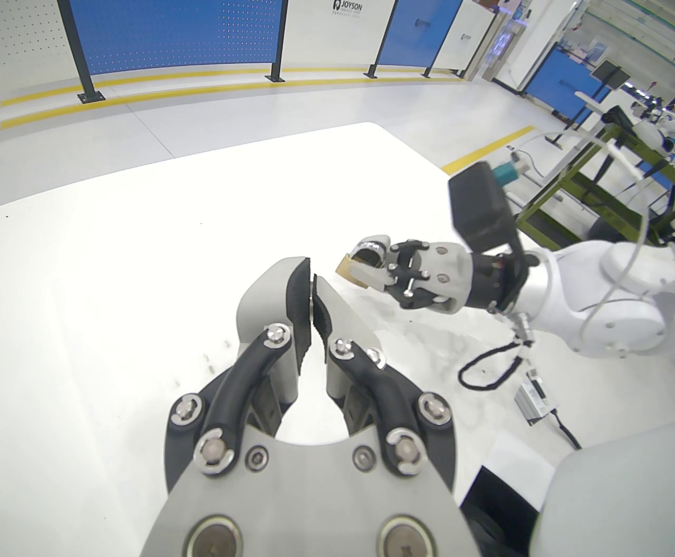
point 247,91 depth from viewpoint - 187.2 centimetres
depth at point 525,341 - 22.4 centimetres
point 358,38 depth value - 252.2 centimetres
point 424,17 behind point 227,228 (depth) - 245.2 centimetres
